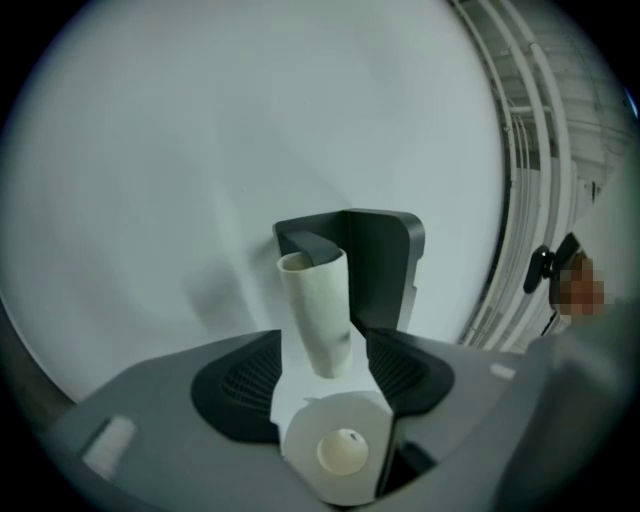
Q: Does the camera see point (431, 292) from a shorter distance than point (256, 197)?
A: Nope.
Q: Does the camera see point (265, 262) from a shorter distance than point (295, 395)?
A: Yep.
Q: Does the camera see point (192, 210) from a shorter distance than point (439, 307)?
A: Yep.
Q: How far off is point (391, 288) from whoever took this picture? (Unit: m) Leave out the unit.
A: 0.123
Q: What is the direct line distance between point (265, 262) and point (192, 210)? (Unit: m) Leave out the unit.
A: 0.084
